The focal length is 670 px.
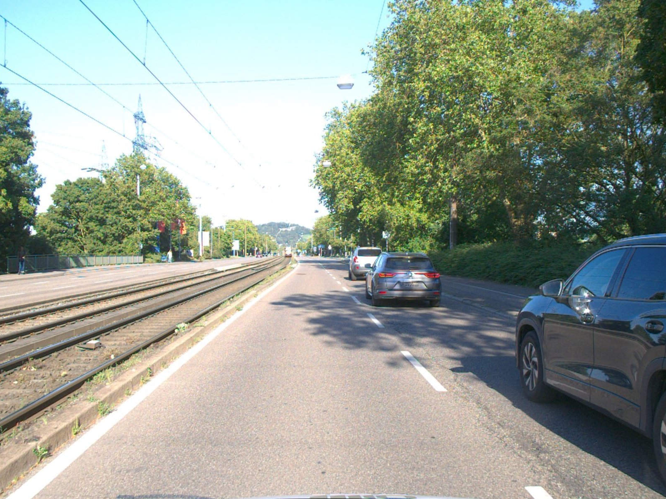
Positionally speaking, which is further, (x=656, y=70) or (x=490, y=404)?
(x=656, y=70)

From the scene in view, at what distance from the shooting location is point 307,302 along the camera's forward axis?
19308mm

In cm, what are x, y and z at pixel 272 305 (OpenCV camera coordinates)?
(-167, 144, 1837)

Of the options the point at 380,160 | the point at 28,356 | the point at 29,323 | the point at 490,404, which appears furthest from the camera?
the point at 380,160

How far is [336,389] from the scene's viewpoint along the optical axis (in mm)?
7446

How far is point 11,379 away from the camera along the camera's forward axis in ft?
30.8

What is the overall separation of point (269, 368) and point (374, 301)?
9.28 m

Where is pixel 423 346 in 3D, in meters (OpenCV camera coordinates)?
(1.45, 1.47, 10.78)

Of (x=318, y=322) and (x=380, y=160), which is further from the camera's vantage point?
(x=380, y=160)

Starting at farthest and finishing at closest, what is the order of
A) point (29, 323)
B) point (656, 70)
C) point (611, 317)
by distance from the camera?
1. point (29, 323)
2. point (656, 70)
3. point (611, 317)

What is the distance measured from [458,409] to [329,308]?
11.1m

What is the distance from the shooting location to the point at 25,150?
46892 millimetres

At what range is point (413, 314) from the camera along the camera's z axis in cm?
1604

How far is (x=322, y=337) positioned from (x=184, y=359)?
305 cm

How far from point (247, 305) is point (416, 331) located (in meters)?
6.76

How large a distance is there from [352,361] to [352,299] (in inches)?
449

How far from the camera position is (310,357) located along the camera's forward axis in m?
9.47

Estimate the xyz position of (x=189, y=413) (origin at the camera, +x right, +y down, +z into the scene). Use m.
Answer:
(-1.33, 1.45, 6.23)

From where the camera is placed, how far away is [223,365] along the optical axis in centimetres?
889

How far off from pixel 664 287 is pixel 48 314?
688 inches

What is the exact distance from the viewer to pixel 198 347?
10.5 meters

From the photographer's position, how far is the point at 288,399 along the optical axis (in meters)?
6.92

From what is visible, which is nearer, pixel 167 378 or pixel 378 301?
pixel 167 378
